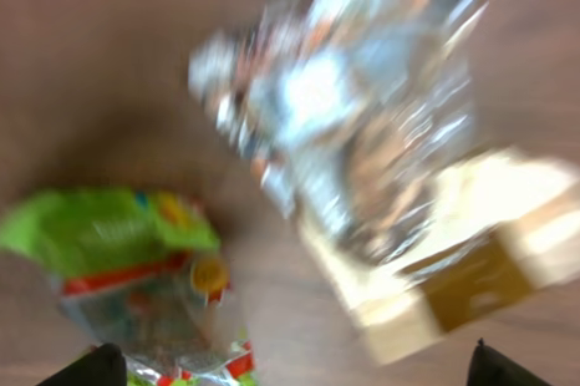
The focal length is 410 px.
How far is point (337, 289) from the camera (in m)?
0.285
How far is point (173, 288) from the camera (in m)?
0.215
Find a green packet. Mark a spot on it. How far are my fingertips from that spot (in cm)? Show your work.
Where the fingertips would meet: pixel (287, 368), depth ≈ 9.5 cm
Green packet: pixel (88, 232), depth ≈ 19.8 cm
Forward = object depth − fingertip depth = 19.8 − 9.5 = 10.3 cm
Right of the fingertips ≈ -9.9 cm
Down from the fingertips ≈ -3.0 cm
Total distance = √(forward² + right² + down²) = √(10.3² + (-9.9)² + (-3.0)²) = 14.6 cm
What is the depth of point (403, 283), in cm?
24.8
